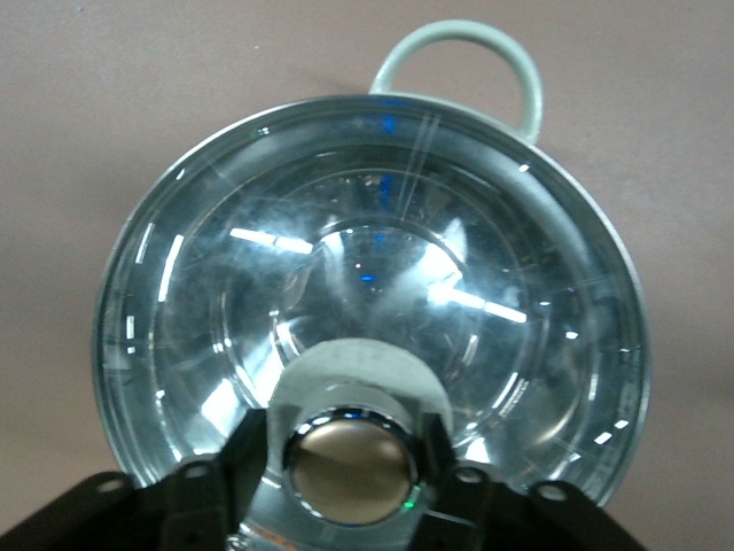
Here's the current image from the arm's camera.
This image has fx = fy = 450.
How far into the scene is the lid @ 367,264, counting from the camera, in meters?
About 0.208 meters
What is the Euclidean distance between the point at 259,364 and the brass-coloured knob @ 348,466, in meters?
About 0.094 meters
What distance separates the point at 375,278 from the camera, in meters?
About 0.209 meters
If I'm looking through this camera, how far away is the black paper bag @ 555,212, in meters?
Not found
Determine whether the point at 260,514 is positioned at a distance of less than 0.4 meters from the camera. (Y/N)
Y
